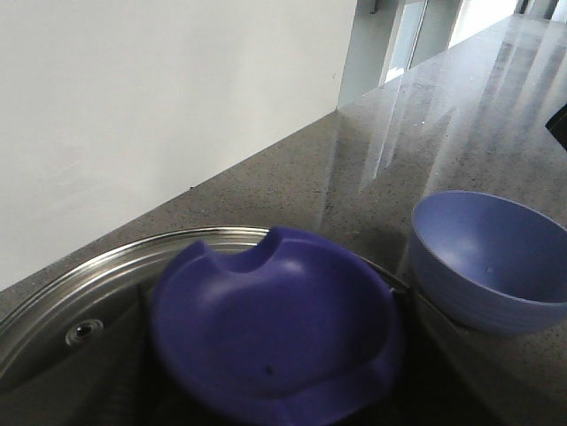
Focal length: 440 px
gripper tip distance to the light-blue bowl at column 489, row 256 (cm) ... 35.2
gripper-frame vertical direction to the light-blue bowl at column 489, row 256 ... down
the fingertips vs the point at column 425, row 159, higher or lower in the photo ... lower
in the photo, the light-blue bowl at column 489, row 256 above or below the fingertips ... above
